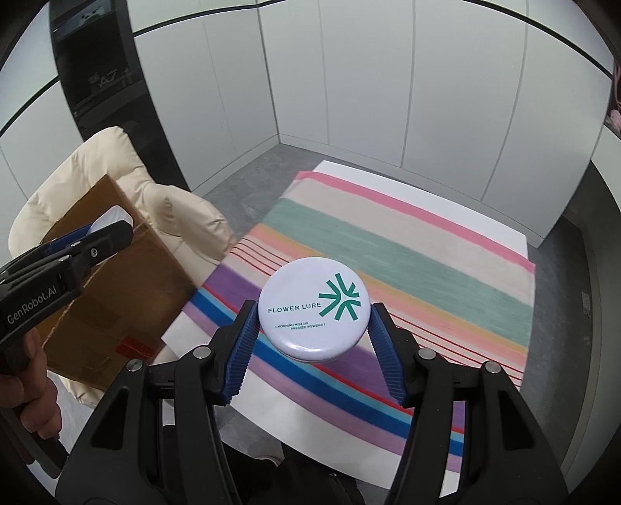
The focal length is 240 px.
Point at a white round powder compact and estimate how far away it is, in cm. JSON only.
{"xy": [313, 304], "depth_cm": 11.3}
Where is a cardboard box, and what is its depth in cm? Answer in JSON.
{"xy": [132, 297], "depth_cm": 26.4}
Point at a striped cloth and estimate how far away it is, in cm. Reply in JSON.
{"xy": [462, 291], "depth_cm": 32.7}
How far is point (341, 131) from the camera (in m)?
1.24
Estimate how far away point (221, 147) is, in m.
1.24
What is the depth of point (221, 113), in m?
1.12
